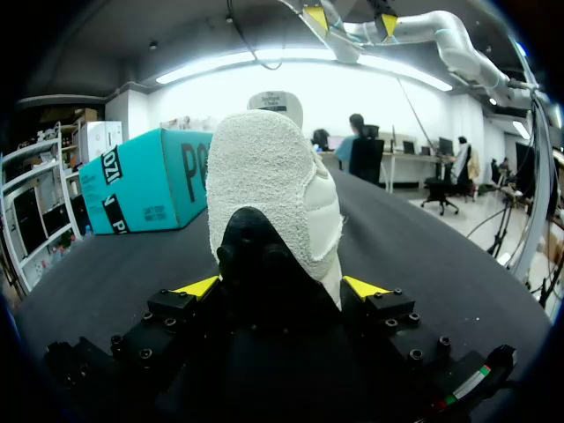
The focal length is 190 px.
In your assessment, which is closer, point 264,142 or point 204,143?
point 264,142

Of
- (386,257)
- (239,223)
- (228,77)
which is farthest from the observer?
(228,77)

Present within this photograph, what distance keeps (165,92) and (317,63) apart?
291.9cm

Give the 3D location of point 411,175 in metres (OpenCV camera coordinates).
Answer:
(2.658, -0.833, 3.094)

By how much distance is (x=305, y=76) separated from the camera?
8.203 feet

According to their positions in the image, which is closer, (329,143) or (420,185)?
(329,143)

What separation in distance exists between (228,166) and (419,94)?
4.556 meters

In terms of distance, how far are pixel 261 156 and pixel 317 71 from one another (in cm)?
348.2

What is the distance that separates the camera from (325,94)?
8.611ft

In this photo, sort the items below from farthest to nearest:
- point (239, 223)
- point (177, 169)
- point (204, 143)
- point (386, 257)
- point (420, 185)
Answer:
point (420, 185), point (204, 143), point (177, 169), point (386, 257), point (239, 223)

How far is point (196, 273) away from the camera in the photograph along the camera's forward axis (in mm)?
157

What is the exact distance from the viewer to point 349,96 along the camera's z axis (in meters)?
2.618

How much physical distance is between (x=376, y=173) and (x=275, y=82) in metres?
2.202

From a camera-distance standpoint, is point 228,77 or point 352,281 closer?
point 352,281

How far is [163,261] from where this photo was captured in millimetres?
177

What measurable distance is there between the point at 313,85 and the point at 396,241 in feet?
10.848

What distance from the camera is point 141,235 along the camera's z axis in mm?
246

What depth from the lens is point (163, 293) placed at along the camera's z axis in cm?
6.8

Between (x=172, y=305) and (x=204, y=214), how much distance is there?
278 mm

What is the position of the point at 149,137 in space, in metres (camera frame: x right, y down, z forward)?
(-0.193, -0.115, 0.200)

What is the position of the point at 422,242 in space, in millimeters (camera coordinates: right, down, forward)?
(159, 30, 167)

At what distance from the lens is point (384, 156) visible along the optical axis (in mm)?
2591

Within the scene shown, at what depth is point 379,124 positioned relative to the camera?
2.784 m
